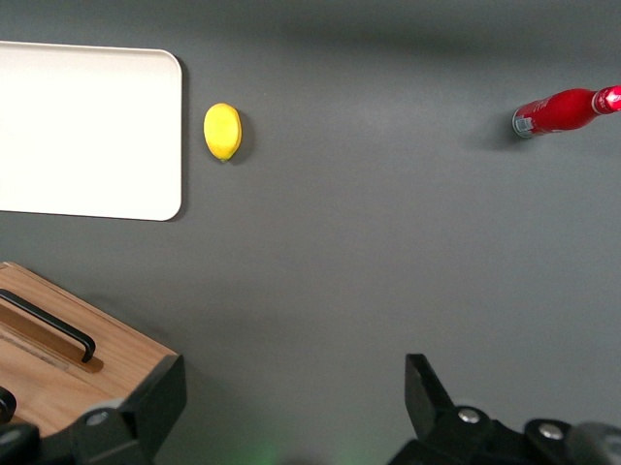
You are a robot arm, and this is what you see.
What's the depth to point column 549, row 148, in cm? 60.5
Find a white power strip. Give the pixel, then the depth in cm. No white power strip in this image
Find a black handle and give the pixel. column 50, row 321
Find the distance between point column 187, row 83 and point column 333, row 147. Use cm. 25.6
